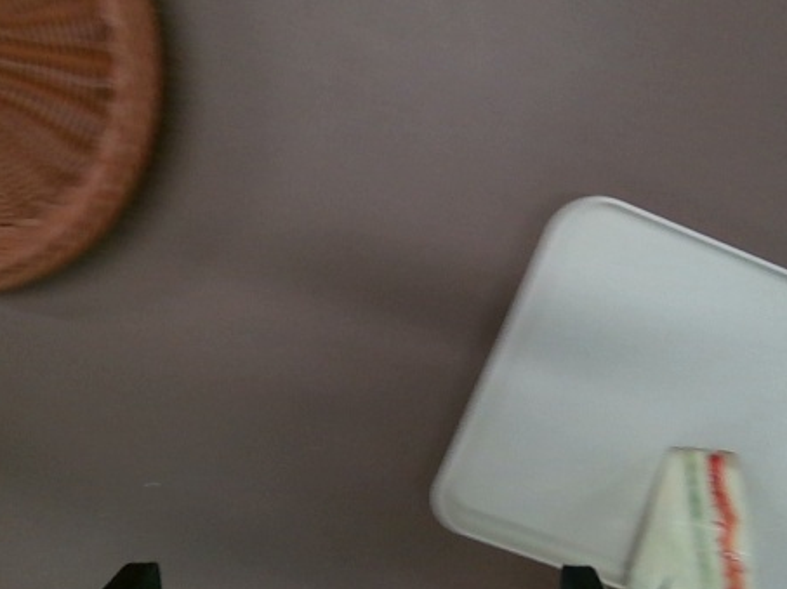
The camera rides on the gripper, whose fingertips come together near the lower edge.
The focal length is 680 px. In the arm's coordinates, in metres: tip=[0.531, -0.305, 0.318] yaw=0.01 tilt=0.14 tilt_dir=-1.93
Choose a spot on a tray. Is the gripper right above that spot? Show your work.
Tray: at (725, 400)
Where the gripper would land: (418, 298)
Gap right in the picture: about 0.215 m
Gap up in the picture: about -0.074 m
Picture right, in the arm's axes = (cos(yaw), sin(yaw)) = (cos(0.01), sin(0.01)) = (1.000, 0.010)
Picture up, in the arm's axes = (-sin(yaw), cos(yaw)) = (-0.010, 1.000)
Move = gap right * picture right + gap up * picture up = 0.215 * (1.000, 0.010) + (-0.074) * (-0.010, 1.000) = (0.216, -0.072) m
New position = tip + move = (0.531, -0.305) + (0.216, -0.072) = (0.747, -0.377) m
Distance to move = sqrt(0.216^2 + (-0.072)^2) = 0.228 m
Lined up (within 0.02 m)? 0.228 >= 0.02, so no
